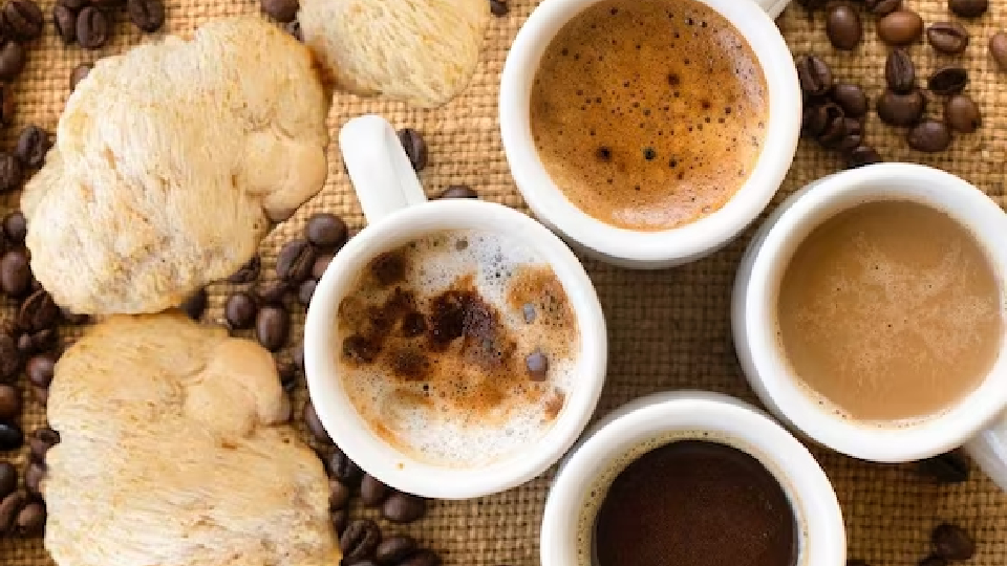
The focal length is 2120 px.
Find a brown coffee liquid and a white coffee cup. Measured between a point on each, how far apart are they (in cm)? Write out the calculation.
Brown coffee liquid: pixel (891, 312), depth: about 50.3 cm
White coffee cup: pixel (392, 232), depth: about 49.9 cm
Difference in the image plane: about 12.0 cm
Depth difference = 50.3 - 49.9 = 0.4 cm
Straight-line distance = sqrt(difference in the image plane^2 + depth difference^2) = sqrt(12.0^2 + 0.4^2) = 12.0 cm
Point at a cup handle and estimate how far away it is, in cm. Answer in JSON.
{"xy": [379, 167], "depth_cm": 49.5}
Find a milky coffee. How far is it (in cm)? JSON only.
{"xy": [458, 346], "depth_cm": 51.5}
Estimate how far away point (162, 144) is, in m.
0.50
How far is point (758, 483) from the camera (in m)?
0.51
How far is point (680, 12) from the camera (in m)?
0.51
